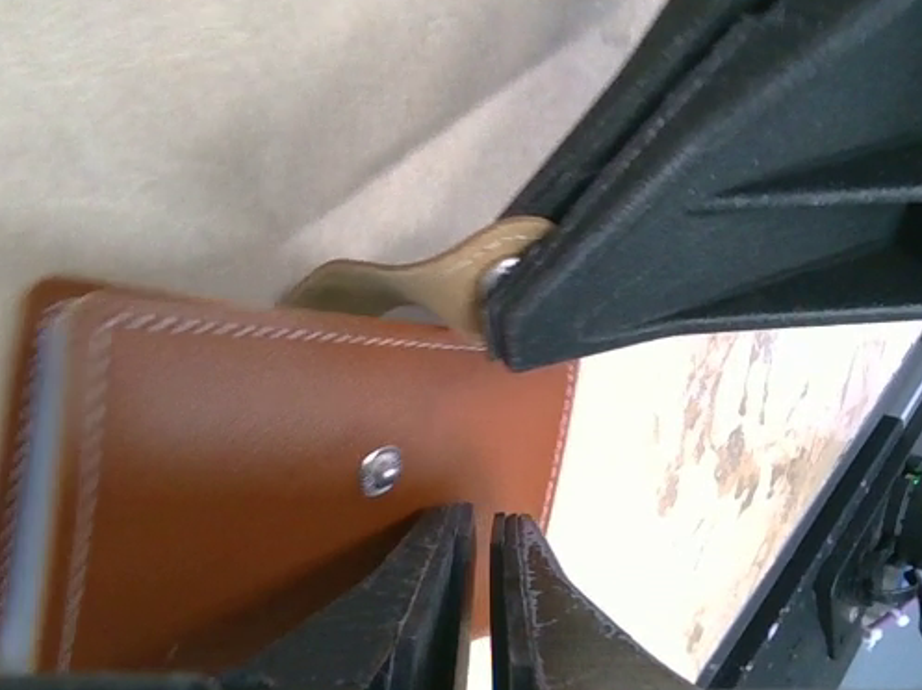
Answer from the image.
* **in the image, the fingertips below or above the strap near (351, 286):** below
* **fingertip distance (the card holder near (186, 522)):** 5.4 cm
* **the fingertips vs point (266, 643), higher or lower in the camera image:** higher
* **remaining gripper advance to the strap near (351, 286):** 3.0 cm
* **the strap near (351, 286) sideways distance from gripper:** 2.3 cm left
